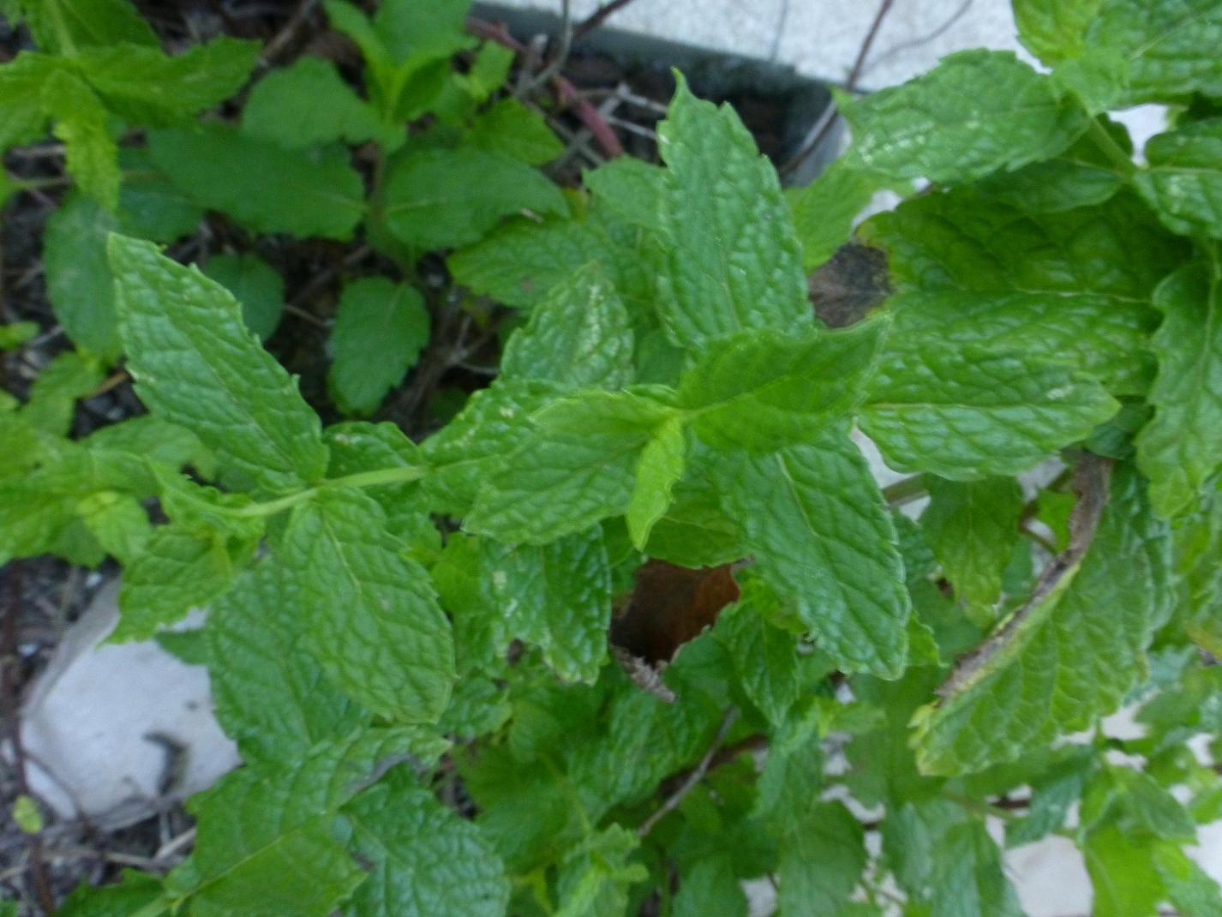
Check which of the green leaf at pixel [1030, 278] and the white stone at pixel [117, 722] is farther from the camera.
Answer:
The white stone is further.
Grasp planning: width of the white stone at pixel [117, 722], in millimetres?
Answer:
49 millimetres or so.
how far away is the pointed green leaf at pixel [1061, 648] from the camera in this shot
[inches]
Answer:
Close to 10.8 inches.
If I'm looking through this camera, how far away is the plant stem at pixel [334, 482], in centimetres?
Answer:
24.4 centimetres from the camera.
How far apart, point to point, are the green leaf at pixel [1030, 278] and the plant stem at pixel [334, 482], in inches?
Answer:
Roughly 5.1 inches in a straight line.
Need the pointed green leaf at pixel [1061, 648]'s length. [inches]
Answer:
2.3 inches, roughly.
